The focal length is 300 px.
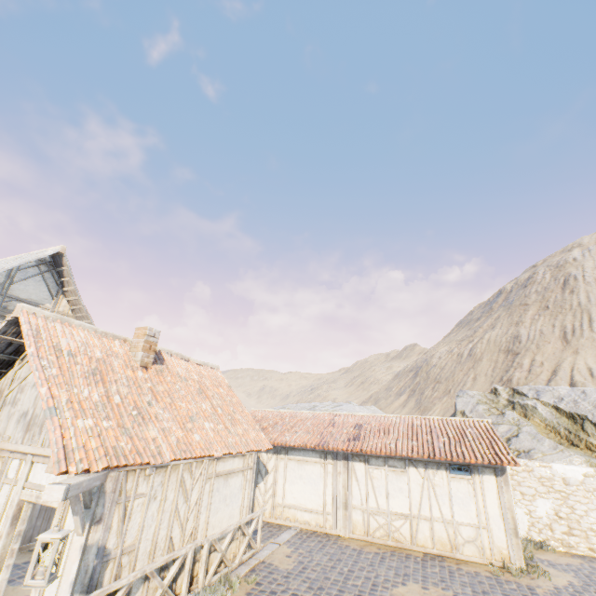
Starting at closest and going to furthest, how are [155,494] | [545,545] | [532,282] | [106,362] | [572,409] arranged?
[155,494], [106,362], [545,545], [572,409], [532,282]

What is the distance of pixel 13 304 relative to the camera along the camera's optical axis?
11.3 m

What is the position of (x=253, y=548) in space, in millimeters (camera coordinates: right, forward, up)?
(-1375, 9266, -7774)

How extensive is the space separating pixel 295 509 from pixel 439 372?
52.5 m

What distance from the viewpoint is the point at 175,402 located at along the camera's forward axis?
8.62 metres

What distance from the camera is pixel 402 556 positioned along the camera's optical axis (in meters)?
9.97

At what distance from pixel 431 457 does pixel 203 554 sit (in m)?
7.82

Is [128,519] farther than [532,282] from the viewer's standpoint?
No

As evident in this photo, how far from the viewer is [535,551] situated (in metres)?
11.1

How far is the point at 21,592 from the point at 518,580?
13021mm

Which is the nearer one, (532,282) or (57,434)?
(57,434)

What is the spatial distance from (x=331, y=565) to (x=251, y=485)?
3.26 meters

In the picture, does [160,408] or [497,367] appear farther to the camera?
[497,367]

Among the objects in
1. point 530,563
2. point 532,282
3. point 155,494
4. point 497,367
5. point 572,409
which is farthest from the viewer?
point 532,282

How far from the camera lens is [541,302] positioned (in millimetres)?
54906

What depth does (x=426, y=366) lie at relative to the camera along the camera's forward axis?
211 ft

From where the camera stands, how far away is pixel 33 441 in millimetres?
6223

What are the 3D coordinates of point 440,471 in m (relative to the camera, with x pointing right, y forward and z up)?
(5.32, 11.09, -6.46)

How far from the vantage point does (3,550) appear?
18.5 feet

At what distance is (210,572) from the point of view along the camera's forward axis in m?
7.37

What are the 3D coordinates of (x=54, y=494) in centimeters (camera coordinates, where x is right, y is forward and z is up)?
(-337, 412, -271)

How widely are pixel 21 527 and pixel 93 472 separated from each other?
2.58 m

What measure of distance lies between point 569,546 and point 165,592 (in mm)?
14481
